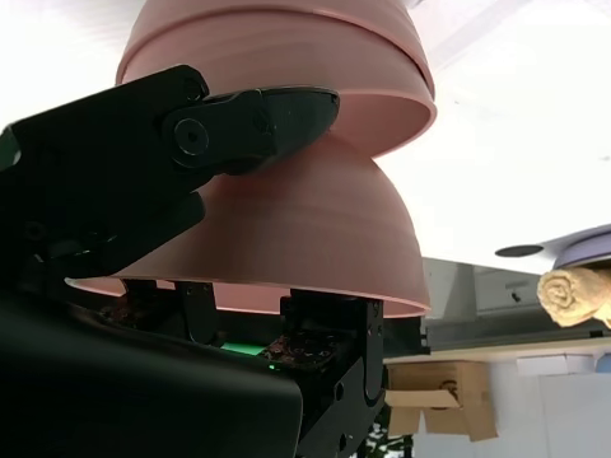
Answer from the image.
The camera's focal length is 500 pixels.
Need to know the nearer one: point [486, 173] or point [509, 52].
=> Point [509, 52] is in front.
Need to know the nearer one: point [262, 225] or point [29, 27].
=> Point [262, 225] is in front.
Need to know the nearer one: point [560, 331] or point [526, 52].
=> Point [526, 52] is in front.
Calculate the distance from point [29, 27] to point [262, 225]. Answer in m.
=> Close to 0.184 m.
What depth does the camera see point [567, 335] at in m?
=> 1.470 m.
